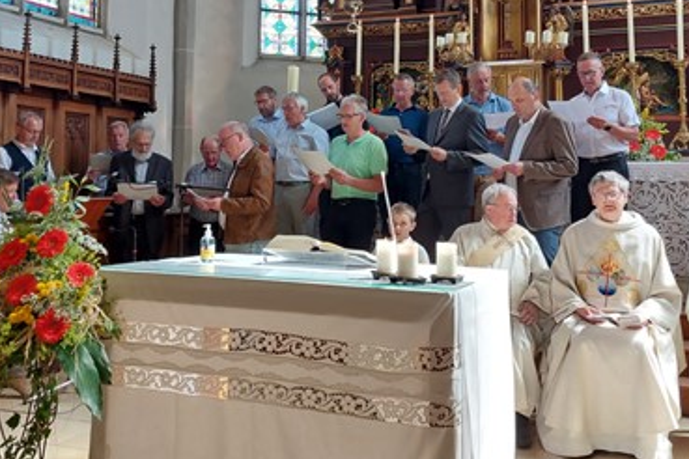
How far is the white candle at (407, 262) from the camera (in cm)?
304.5
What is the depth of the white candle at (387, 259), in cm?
311.3
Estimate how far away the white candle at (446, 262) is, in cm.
310.2
